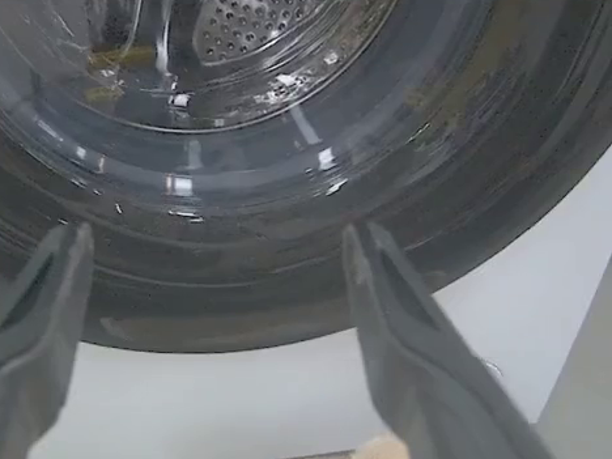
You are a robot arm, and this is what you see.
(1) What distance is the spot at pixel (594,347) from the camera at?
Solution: approximately 0.799 metres
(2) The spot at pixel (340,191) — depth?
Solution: approximately 0.422 metres
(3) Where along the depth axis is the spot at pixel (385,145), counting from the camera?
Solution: approximately 0.422 metres
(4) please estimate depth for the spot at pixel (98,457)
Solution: approximately 0.545 metres
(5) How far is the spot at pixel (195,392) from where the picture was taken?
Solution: approximately 0.523 metres
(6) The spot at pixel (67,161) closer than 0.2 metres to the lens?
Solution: no
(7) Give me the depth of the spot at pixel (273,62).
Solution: approximately 0.415 metres
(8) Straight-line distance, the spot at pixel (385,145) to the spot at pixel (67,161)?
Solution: approximately 0.205 metres
